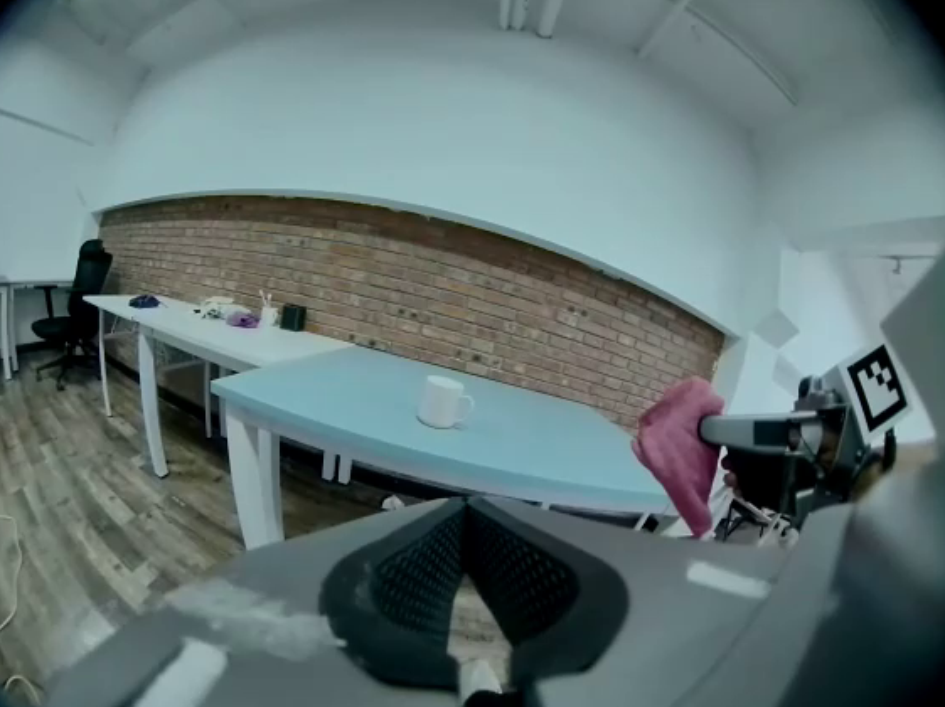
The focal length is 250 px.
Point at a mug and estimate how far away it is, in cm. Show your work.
Position in the image: (438, 408)
Opposite edges: (421, 397), (471, 411)
Size in the image = sqrt((471 - 421)^2 + (411 - 397)^2) = 52 px
Physical size: about 10.8 cm
Depth = focal length * physical size / size in the image = 250 * 10.8 / 52 = 51.9 cm
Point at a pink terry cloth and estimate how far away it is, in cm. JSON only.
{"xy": [667, 446], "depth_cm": 19.1}
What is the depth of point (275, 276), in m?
1.122
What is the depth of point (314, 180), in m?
0.919
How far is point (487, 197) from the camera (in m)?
0.922
